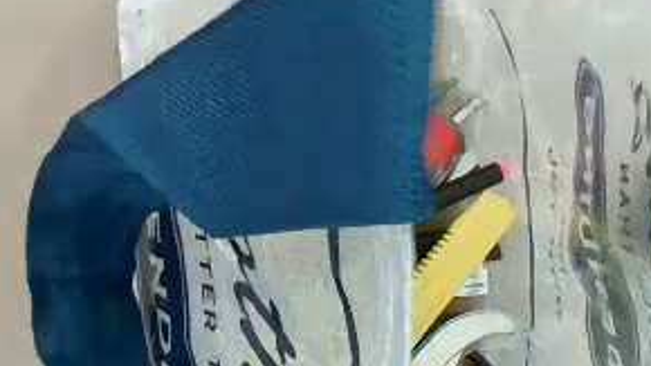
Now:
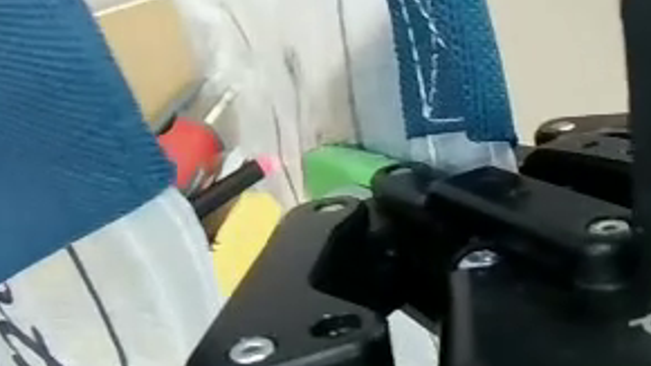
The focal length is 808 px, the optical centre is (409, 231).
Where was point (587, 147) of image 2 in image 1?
out of view
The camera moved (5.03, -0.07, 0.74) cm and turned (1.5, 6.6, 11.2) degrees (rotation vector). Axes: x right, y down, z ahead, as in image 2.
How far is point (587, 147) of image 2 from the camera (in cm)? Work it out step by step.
Match in image 1: out of view, so can't triangulate
Depth ≈ 12.3 cm
